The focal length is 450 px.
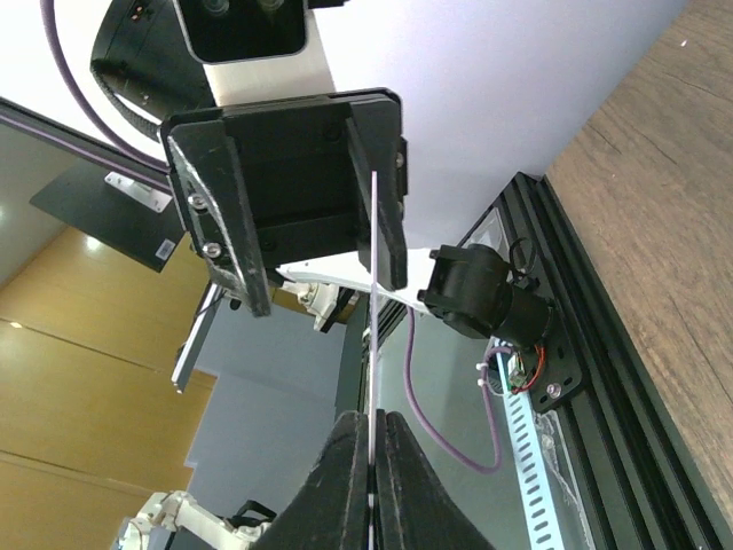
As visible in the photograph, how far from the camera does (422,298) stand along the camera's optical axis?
1.520 feet

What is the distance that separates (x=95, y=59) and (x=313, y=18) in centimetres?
11.7

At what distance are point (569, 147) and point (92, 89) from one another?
2.295ft

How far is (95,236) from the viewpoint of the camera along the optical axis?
772 millimetres

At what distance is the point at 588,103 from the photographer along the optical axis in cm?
63.7

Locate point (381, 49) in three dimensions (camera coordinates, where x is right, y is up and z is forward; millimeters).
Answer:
(25, 311, 613)

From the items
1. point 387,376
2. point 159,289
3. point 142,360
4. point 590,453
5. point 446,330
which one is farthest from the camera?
point 159,289

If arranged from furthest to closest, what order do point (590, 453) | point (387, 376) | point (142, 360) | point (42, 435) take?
point (142, 360) > point (42, 435) > point (387, 376) > point (590, 453)

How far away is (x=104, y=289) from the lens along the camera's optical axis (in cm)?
358.1

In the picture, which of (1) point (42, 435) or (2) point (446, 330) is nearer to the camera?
(2) point (446, 330)

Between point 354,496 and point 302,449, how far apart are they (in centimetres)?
355.7

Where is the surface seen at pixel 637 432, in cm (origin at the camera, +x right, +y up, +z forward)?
(22.4, -12.9, 36.2)

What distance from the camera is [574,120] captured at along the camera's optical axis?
0.655 meters

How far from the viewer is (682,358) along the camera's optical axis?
34.8 centimetres

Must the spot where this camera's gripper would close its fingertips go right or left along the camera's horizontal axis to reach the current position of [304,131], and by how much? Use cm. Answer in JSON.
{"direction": "left", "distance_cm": 2.5}

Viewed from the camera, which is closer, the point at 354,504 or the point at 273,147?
the point at 354,504

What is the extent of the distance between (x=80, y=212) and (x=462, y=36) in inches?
27.10

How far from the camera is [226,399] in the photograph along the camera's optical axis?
339.2cm

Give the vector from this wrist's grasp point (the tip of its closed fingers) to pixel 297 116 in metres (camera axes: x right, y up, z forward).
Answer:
(-0.027, 0.095, 0.076)

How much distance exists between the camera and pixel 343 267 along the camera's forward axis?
0.504 meters

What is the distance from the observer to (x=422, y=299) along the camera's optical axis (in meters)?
0.464

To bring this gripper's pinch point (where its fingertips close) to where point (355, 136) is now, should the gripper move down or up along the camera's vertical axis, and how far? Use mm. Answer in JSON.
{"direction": "up", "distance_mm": 84}

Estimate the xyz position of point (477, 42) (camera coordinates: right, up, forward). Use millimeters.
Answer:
(153, 314, 600)

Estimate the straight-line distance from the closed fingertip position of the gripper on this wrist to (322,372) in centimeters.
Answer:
376.0

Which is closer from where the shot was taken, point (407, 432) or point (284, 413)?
point (407, 432)

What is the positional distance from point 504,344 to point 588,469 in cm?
20.8

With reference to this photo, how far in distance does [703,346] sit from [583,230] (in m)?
0.209
